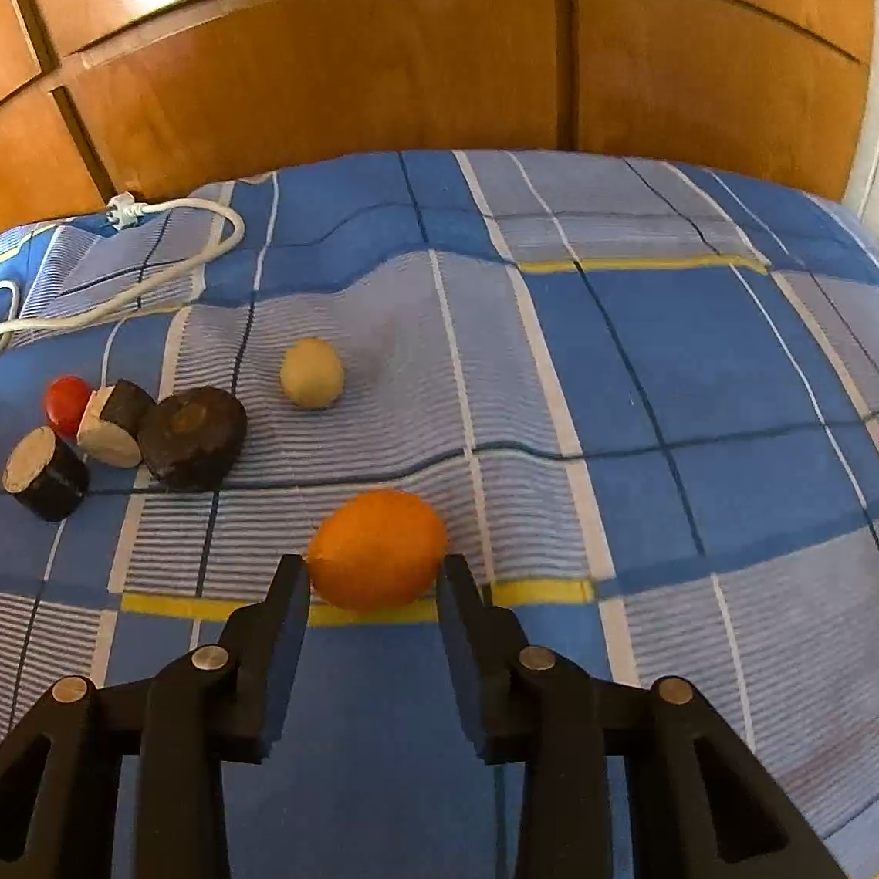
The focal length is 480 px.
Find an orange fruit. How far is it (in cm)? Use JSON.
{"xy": [375, 555], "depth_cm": 11.1}
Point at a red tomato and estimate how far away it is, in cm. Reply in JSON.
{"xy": [66, 398], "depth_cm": 18.6}
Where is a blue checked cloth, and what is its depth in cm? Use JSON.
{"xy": [680, 415], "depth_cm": 15.3}
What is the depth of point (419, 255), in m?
0.20
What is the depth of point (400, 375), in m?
0.18
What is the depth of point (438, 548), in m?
0.12
